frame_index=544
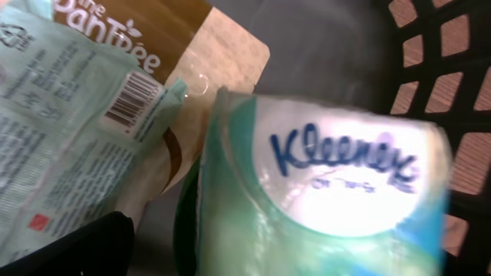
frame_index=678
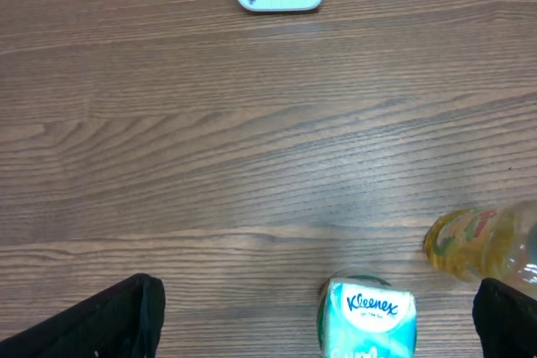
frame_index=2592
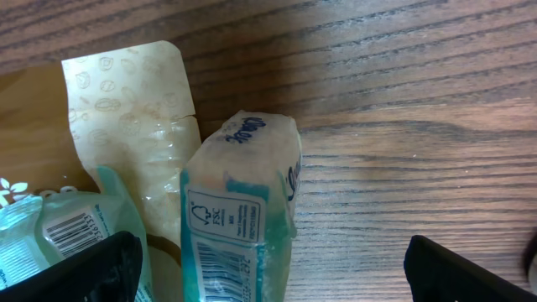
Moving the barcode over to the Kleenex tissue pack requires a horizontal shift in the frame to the right.
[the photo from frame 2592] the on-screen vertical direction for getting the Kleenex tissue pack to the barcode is down
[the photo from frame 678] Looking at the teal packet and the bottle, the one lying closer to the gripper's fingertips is the teal packet.
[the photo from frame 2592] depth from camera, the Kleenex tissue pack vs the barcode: closer
